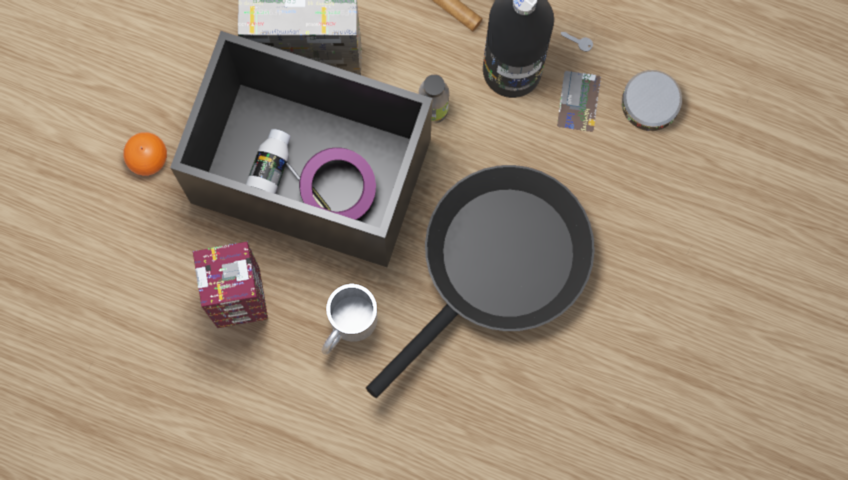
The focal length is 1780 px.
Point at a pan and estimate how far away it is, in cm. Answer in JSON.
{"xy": [502, 256], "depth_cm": 256.1}
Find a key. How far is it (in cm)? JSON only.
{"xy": [581, 43], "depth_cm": 262.4}
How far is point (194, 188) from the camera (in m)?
2.451
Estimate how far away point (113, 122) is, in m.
2.601
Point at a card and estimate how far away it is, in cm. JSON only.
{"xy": [579, 101], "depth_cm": 260.9}
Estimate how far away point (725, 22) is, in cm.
263.5
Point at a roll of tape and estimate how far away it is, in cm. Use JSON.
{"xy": [339, 155], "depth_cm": 252.6}
